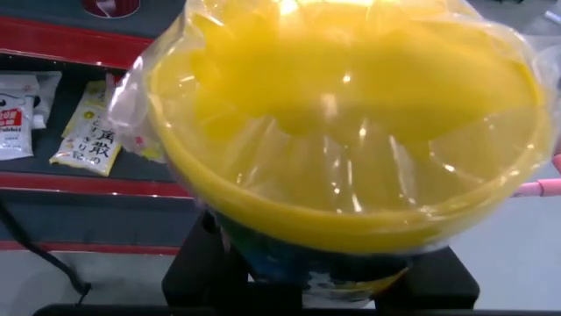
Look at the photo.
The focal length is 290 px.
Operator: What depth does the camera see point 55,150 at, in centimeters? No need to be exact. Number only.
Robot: 68
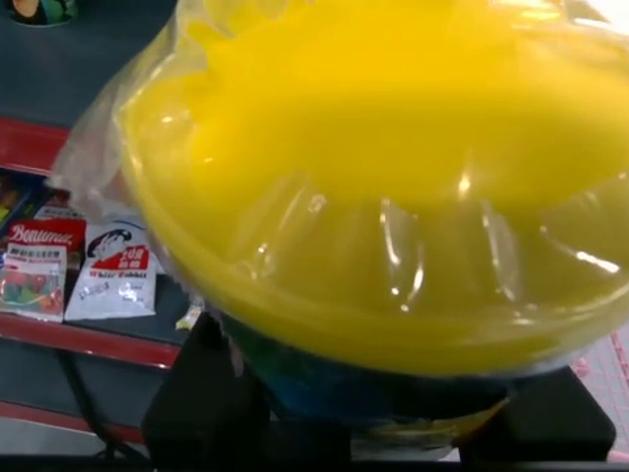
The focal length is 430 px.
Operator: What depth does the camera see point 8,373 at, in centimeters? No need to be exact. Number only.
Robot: 100
